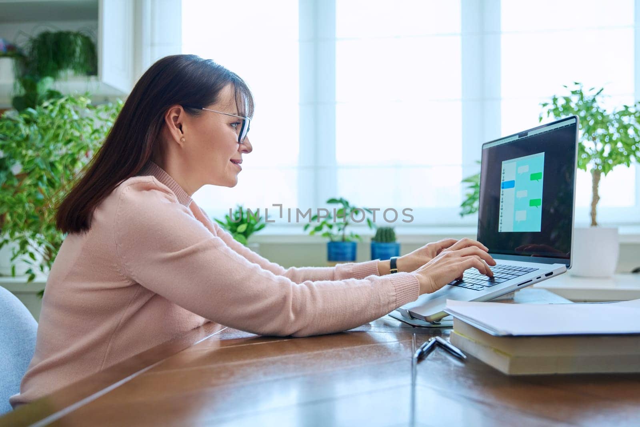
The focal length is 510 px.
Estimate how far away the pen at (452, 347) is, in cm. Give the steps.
Edges: (434, 337), (466, 358)
True span parallel to the image plane ≈ 4.7 cm
Span in the image = √((466 − 434)² + (358 − 337)²) = 38 px
Depth = focal length × true span ÷ span in the image = 510 × 4.7 ÷ 38 = 63.1 cm
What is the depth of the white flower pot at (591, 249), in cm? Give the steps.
Edges: (594, 226), (594, 277)
True span parallel to the image plane ≈ 18.8 cm
Span in the image = 277 − 226 = 51 px
Depth = focal length × true span ÷ span in the image = 510 × 18.8 ÷ 51 = 188.0 cm
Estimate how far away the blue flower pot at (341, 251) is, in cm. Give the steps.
Edges: (326, 251), (356, 251)
True span parallel to the image plane ≈ 12.6 cm
Span in the image = 356 − 326 = 30 px
Depth = focal length × true span ÷ span in the image = 510 × 12.6 ÷ 30 = 214.2 cm
